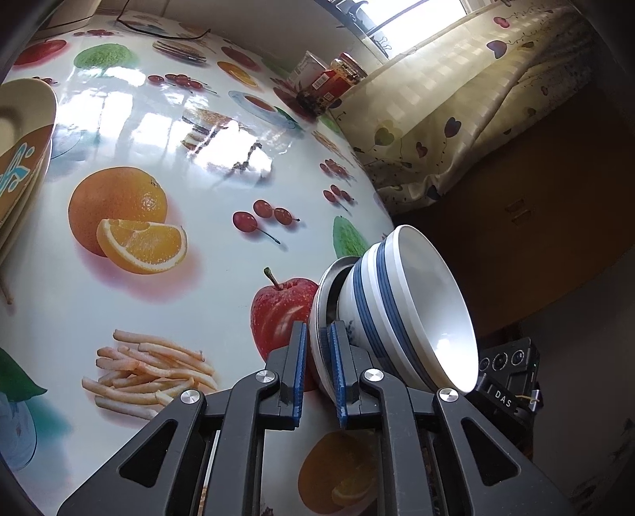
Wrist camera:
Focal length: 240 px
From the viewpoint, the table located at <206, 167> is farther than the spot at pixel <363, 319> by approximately 0.054 metres.
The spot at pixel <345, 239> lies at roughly 0.261 metres from the camera.
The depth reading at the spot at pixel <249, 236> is 0.167 metres.
